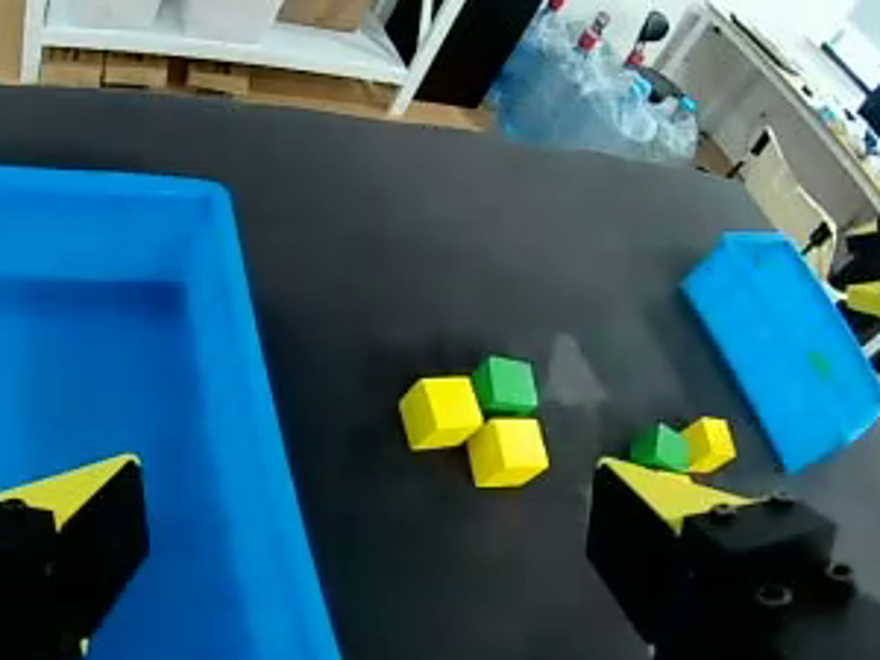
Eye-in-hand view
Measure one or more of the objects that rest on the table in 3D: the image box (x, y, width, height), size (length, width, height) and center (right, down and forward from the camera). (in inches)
yellow cube: [469, 417, 80, 70], [1.4, 1.1, 1.2], [1.4, 2.9, 13.5] in
yellow cube: [399, 375, 82, 77], [1.4, 1.2, 1.1], [-0.1, 1.9, 13.3] in

